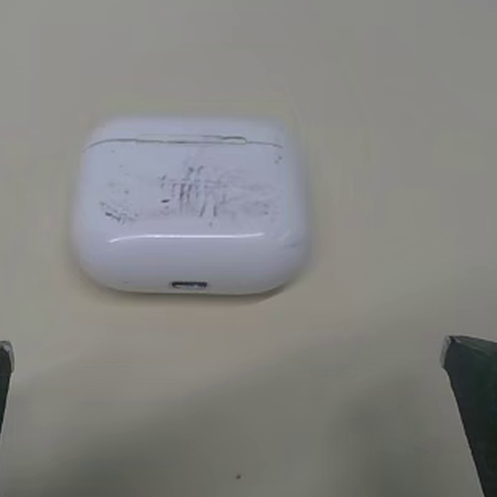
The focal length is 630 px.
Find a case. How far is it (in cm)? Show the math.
Pixel: (190, 206)
Opposite edges: (74, 204), (308, 209)
Apparent span = √((308 - 74)² + (209 - 204)²) = 234 px
Physical span ≈ 4.7 cm
Distance from the camera = focal length · physical span / apparent span = 630 · 4.7 / 234 = 12.7 cm
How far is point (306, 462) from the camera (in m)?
0.111
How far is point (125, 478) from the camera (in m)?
0.109
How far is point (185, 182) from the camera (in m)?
0.126
